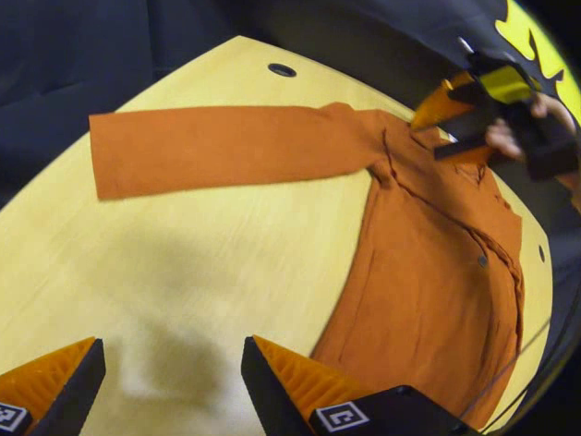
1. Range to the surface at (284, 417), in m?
about 0.084 m
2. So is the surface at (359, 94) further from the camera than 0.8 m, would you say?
no
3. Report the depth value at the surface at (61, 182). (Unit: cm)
about 20.7 cm
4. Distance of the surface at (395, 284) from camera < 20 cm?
no
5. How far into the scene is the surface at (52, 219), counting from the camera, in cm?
about 18.6 cm
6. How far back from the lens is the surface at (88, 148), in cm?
about 23.9 cm
